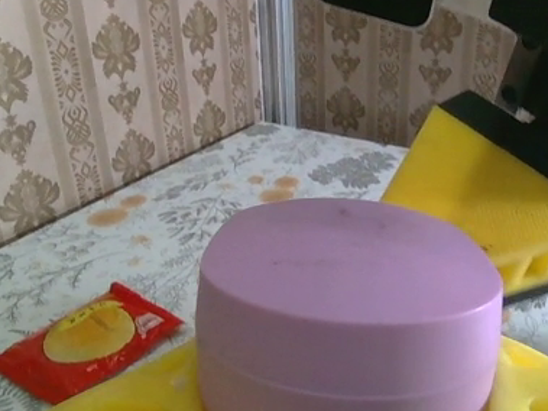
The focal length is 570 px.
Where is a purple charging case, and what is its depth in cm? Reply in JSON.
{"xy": [350, 319], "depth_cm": 5.6}
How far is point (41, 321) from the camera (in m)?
0.439
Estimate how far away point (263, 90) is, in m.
0.905
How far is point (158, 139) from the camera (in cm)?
72.3
